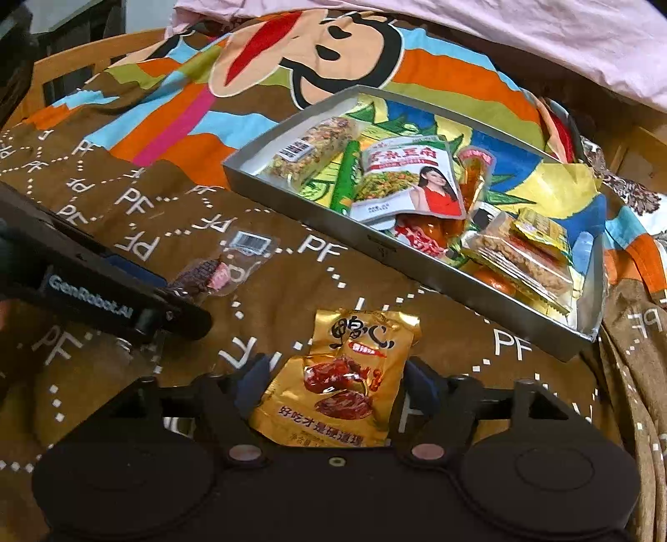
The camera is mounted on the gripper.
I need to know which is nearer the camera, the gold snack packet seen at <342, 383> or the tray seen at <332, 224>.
gold snack packet
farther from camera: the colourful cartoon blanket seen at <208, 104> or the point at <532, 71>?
point at <532, 71>
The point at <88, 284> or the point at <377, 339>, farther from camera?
point at <377, 339>
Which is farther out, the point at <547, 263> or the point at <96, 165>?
point at <96, 165>
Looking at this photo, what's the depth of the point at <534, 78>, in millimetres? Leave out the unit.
451
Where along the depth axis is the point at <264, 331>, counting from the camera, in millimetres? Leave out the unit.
171
